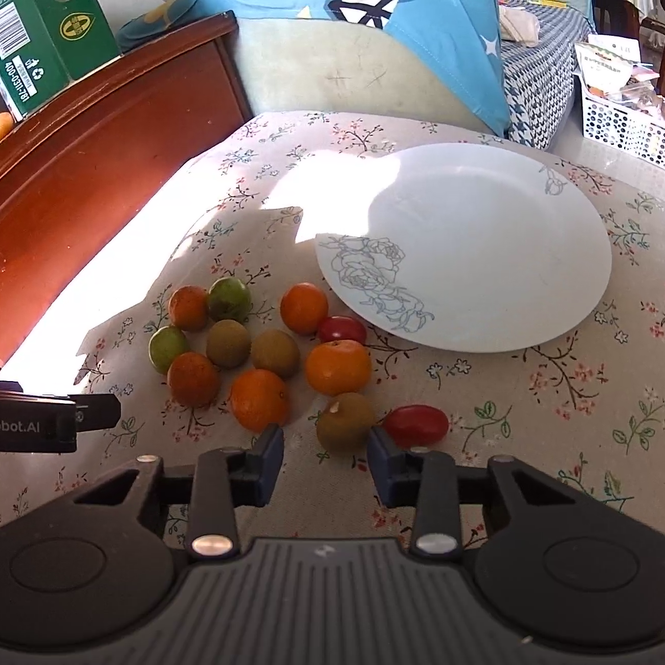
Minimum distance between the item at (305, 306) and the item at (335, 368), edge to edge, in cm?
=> 2.5
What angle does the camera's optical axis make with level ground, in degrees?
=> 54
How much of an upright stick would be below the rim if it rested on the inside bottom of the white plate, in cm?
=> 1.3
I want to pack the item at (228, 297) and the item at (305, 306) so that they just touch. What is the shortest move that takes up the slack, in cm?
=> 2.5
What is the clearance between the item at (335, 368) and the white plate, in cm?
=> 2.0
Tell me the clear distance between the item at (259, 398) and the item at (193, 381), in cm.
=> 2.2
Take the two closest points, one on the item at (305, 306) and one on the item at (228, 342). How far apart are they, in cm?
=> 2.2
